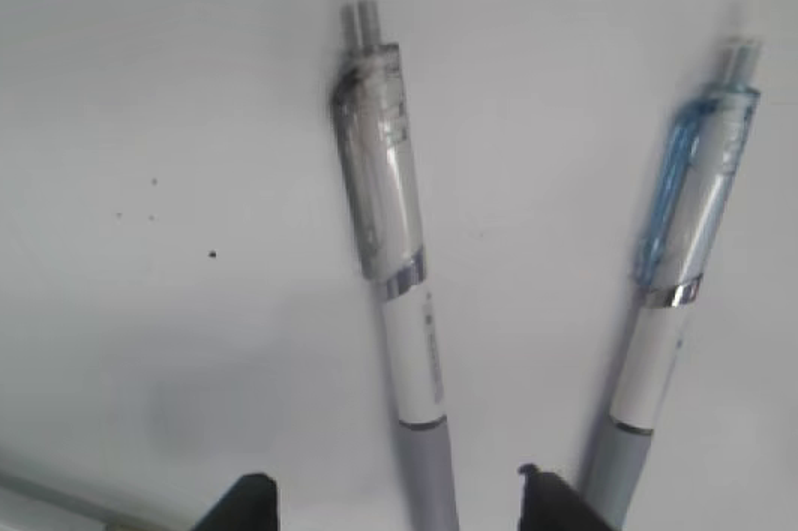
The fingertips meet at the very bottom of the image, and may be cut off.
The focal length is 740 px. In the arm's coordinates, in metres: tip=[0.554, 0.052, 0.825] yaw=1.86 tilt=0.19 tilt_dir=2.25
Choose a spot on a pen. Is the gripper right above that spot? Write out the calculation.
Pen: at (711, 125)
Going straight down, the gripper lands at: (355, 391)
Offset right in the image ≈ 0.081 m
Offset up in the image ≈ 0.061 m
Image right, in the arm's axes = (cos(yaw), sin(yaw)) = (cos(1.86), sin(1.86)) = (-0.285, 0.958)
Image up, in the arm's axes = (-sin(yaw), cos(yaw)) = (-0.958, -0.285)
Move = offset right × image right + offset up × image up = 0.081 × (-0.285, 0.958) + 0.061 × (-0.958, -0.285) = (-0.082, 0.060) m
Target = tip + move = (0.554, 0.052) + (-0.082, 0.060) = (0.472, 0.112) m
Length of the move = √((-0.082)² + 0.060²) = 0.102 m
Lined up (within 0.02 m)? 0.102 ≥ 0.02, so no
